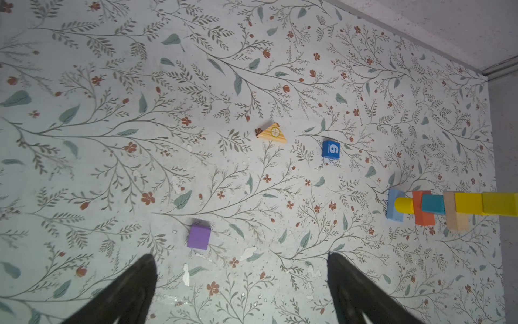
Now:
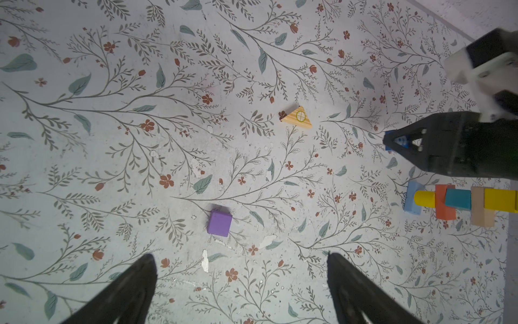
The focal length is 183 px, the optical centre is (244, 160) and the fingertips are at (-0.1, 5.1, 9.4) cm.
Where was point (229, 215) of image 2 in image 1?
[208, 229]
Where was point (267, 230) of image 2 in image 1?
[247, 242]
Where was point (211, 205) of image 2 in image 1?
[192, 219]
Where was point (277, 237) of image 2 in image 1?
[258, 249]
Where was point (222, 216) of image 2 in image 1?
[202, 230]
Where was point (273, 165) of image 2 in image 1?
[251, 179]
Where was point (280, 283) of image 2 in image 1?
[263, 296]
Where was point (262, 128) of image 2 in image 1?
[239, 145]
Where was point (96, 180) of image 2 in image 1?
[81, 200]
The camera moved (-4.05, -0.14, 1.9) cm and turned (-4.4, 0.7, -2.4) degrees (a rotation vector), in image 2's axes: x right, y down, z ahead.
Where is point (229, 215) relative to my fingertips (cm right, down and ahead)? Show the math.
In image 1: (208, 229)
Lens distortion: small
With the camera's turn undone = (208, 229) rotated by (4.4, -0.7, 2.4) degrees = (204, 212)
Shift in x = 204 - 229 = -25 px
Pixels from centre = 204 - 244 = -40 px
Depth = (focal length * move right - pixels from centre * move ahead) / shift = (183 * (-4.05) - (-40) * 1.9) / (-25) = (-741.15 - (-76)) / (-25) = -665.15 / (-25) = 26.6 cm
Right of the camera ~ -2.2 cm
Down from the camera ~ 7.6 cm
Offset = (right, down, depth) - fingertips = (-2.2, 7.6, 26.6) - (-0.1, 5.1, 9.4) = (-2.1, 2.5, 17.2) cm
Between the fingers? no
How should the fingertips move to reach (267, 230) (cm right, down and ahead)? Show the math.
In image 1: (247, 242)
Lens distortion: small
With the camera's turn undone = (247, 242) rotated by (4.4, -0.7, 2.4) degrees = (242, 226)
Shift in x = 242 - 267 = -25 px
Pixels from centre = 242 - 244 = -2 px
Depth = (focal length * move right - pixels from centre * move ahead) / shift = (183 * (-4.05) - (-2) * 1.9) / (-25) = (-741.15 - (-3.8)) / (-25) = -737.35 / (-25) = 29.5 cm
Right of the camera ~ 3.7 cm
Down from the camera ~ 10.7 cm
Offset = (right, down, depth) - fingertips = (3.7, 10.7, 29.5) - (-0.1, 5.1, 9.4) = (3.8, 5.6, 20.1) cm
Between the fingers? no
